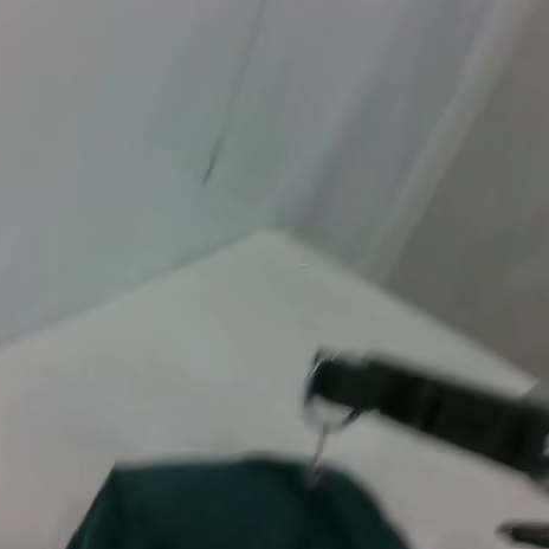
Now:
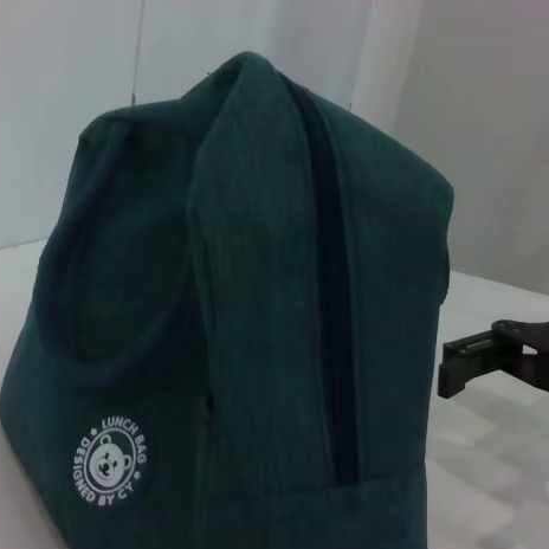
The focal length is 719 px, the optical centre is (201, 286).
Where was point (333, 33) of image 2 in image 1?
[451, 28]
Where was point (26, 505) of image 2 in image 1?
out of view
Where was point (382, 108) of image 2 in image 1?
[478, 91]
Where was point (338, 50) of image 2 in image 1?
[451, 44]
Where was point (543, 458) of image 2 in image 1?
out of view
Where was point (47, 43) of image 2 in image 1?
[108, 126]
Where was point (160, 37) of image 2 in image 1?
[249, 83]
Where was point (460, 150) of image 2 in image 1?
out of view
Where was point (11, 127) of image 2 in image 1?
[45, 224]
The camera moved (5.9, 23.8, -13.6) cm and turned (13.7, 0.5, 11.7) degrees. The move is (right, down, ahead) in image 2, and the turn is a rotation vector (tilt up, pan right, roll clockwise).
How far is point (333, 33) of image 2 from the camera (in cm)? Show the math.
Same point in image 1: (451, 28)
Lens distortion: small
Without the rotation = (451, 28) rotated by (-13.7, -0.5, -11.7) degrees = (392, 168)
Disparity in y = 168 - 33 = 135 px
Pixels from centre = 168 - 286 = -118 px
Depth = (focal length * move down - pixels from centre * move ahead) / disparity = (719 * 23.8 - (-118) * (-13.6)) / 135 = (17112.2 - 1604.8) / 135 = 15507.4 / 135 = 114.9 cm
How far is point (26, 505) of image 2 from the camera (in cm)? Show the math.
Same point in image 1: out of view, so can't triangulate
Depth by eye ≈ 33.5 cm
